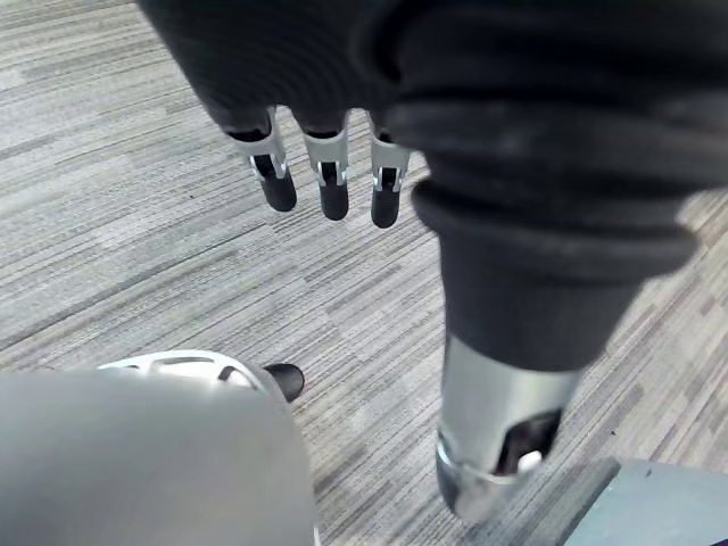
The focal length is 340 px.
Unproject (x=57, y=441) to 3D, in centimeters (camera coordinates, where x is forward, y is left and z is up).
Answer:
(13.9, 13.0, -6.5)

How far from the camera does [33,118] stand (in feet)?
1.859

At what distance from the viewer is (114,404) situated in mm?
162

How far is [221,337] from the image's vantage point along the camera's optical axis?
54.8cm

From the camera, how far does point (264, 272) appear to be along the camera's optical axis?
594mm

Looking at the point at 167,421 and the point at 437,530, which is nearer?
the point at 167,421

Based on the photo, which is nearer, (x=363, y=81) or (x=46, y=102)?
(x=363, y=81)

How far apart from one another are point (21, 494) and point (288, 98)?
6.65 inches

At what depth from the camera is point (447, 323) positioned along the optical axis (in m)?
0.072

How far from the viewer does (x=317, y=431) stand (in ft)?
1.788

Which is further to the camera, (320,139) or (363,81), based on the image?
(320,139)

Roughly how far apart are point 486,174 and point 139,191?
2.235ft

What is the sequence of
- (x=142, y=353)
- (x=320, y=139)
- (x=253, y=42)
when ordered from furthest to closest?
1. (x=142, y=353)
2. (x=320, y=139)
3. (x=253, y=42)

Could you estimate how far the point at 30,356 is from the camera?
0.479m

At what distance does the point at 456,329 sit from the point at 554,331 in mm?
17

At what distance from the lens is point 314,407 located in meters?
0.553

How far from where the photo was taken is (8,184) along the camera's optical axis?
1.746 ft

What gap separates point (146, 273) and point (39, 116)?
33.2 centimetres

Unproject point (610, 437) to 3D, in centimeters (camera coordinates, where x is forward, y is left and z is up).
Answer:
(69.1, -47.5, -31.1)

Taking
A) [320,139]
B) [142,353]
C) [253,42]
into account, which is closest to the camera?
[253,42]

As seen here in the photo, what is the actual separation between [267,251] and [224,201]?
4.66 inches

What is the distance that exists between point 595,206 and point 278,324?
56.7 cm

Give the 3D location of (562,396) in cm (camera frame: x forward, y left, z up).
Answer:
(7.1, -3.9, -2.4)
